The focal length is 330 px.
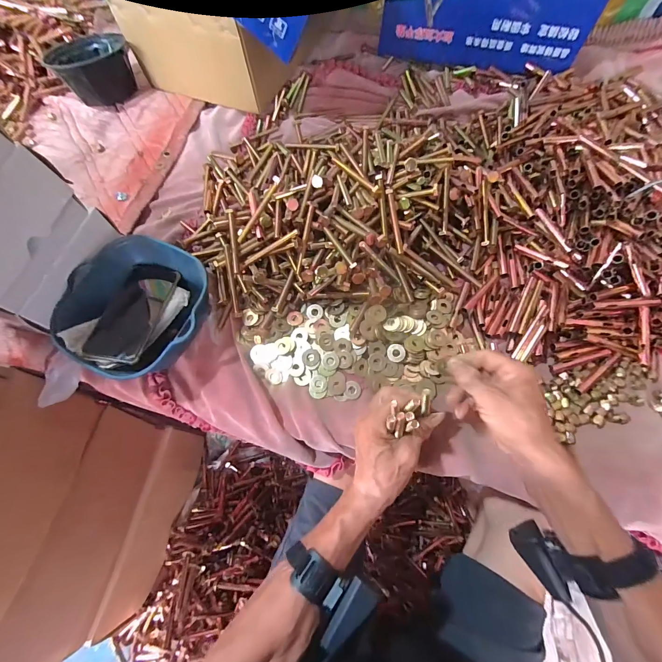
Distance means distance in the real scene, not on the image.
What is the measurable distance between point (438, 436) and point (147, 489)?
0.609 m

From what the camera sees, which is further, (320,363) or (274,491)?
(274,491)

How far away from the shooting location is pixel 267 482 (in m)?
0.793

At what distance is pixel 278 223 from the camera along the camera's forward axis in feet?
1.547

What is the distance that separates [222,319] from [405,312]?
0.893 ft

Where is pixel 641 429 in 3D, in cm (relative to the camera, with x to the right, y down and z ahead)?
(40.1, 12.7, 42.7)

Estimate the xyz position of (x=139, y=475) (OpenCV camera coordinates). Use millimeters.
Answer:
(-377, 284, 652)

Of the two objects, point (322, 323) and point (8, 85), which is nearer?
point (322, 323)

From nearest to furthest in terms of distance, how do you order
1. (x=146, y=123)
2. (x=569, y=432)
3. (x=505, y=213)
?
(x=569, y=432), (x=505, y=213), (x=146, y=123)

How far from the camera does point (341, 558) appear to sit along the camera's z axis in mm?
349

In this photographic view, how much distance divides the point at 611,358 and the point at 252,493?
2.395ft

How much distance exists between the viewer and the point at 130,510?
0.633m

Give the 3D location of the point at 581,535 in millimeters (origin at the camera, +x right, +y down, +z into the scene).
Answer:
(228, 186, 301)

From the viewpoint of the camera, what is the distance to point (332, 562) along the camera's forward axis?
0.344m

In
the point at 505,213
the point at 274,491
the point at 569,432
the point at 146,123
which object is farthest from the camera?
the point at 274,491

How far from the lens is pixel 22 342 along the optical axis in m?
0.487

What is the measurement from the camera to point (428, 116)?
65.5cm

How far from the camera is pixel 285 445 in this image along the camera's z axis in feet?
1.461

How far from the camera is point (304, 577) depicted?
33.1 centimetres

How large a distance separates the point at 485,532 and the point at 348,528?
29.6 centimetres

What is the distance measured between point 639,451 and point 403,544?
44.8 cm

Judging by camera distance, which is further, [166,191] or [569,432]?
[166,191]

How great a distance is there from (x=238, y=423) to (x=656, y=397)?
55.9 cm
